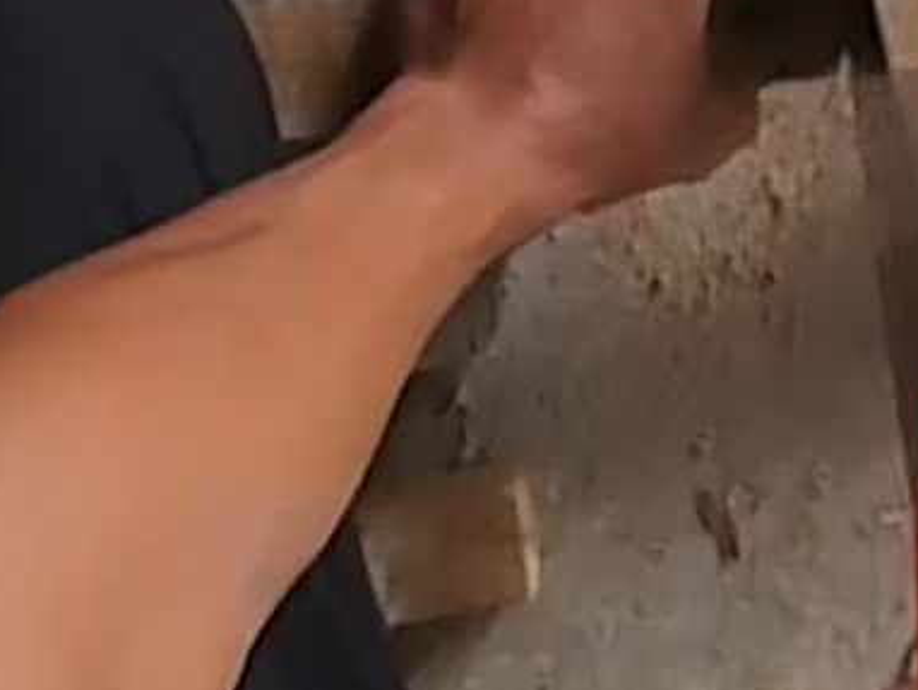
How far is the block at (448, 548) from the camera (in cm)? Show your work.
Opposite edges: (366, 564), (537, 526)
Real span ≈ 6.1 cm
Span in the image = √((537 - 366)² + (564 - 526)²) = 175 px
Focal length ≈ 1830 px
Depth = focal length · real span / span in the image = 1830 · 6.1 / 175 = 63.8 cm
